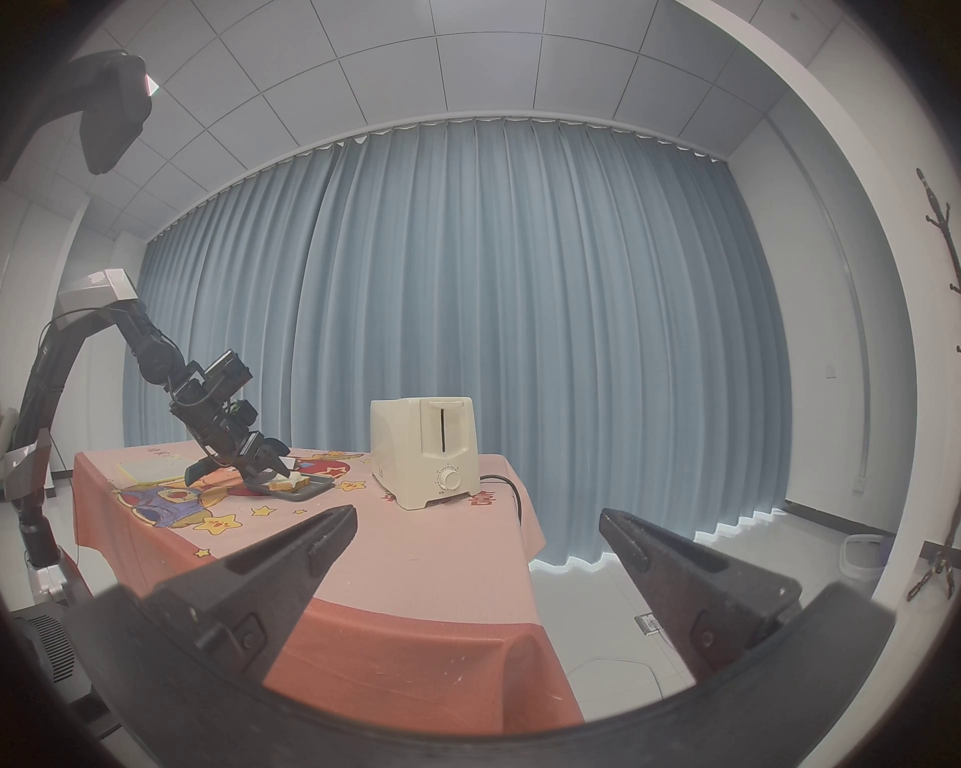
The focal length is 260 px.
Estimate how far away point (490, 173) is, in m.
1.336
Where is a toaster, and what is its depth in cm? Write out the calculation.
Location: (422, 438)
Edge pixels: (420, 397), (428, 501)
Size in the image = √((428 - 420)² + (501 - 397)²) = 104 px
True size ≈ 15.3 cm
Depth = focal length × true size / size in the image = 260 × 15.3 / 104 = 38.2 cm
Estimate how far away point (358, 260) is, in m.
1.327
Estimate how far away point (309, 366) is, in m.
1.289
